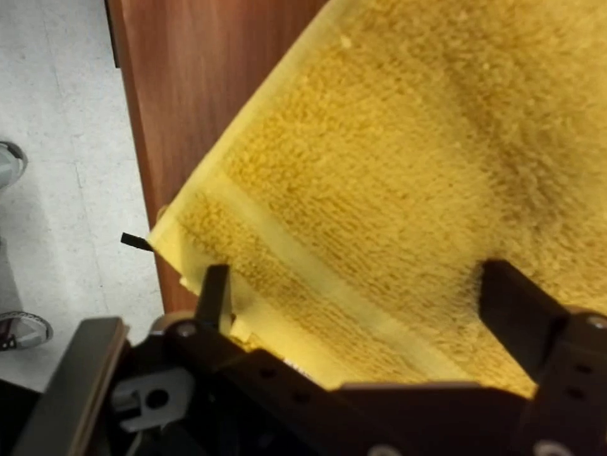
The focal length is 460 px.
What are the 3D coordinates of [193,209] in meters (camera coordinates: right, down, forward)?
(-0.036, -0.006, 0.151)

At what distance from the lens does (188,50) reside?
13.7 centimetres

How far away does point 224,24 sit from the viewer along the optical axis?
0.134 m

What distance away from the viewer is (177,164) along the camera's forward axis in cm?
15.1

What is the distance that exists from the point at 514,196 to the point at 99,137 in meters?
0.905

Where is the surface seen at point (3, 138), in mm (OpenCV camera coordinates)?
(-593, -177, 889)

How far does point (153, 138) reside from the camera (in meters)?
0.147

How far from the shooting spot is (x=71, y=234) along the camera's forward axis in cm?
99.6

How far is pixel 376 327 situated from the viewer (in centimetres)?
17.0

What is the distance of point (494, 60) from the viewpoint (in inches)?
5.47

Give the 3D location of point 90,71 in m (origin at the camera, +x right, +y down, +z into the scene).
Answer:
(-0.400, -0.292, 0.851)

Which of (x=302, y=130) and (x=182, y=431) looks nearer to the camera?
(x=182, y=431)

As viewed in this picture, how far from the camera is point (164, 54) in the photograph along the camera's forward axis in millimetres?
136

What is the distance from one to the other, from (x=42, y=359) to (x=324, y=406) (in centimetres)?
128.5

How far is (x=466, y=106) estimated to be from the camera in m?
0.145

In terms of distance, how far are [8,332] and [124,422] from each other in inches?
45.18

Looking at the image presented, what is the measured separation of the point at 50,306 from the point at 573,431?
1.187 meters

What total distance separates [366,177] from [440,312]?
0.058 metres

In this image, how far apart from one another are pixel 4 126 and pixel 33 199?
0.512 feet

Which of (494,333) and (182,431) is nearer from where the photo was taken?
(182,431)
